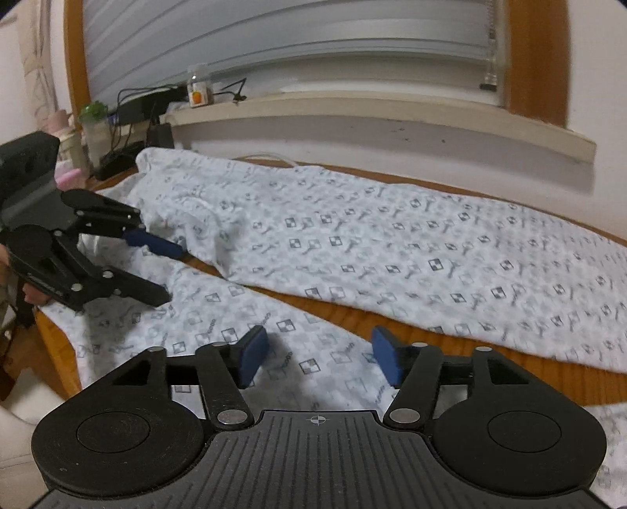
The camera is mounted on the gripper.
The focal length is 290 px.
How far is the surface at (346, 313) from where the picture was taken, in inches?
7.2

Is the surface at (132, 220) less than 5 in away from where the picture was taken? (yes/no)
no

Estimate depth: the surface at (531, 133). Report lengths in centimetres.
23.1

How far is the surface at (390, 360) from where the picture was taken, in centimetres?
10.6

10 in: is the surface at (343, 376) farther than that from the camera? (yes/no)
no

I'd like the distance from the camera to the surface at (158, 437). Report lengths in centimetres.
4.3

